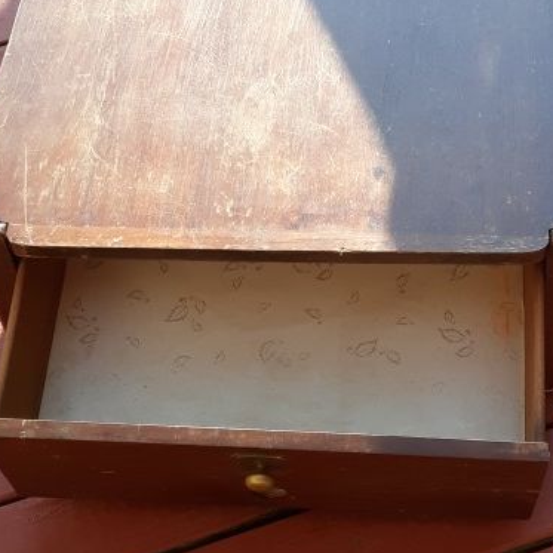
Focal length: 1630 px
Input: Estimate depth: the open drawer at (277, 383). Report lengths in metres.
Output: approximately 1.60 metres
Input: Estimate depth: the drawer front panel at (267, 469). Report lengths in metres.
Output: approximately 1.50 metres
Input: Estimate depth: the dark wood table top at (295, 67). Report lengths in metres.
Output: approximately 1.62 metres
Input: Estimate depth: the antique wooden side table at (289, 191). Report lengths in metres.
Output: approximately 1.52 metres
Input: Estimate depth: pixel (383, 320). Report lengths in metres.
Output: approximately 1.62 metres
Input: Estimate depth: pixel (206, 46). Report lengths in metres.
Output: approximately 1.64 metres
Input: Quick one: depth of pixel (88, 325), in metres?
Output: approximately 1.64 metres
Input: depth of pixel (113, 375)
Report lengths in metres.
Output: approximately 1.61 metres
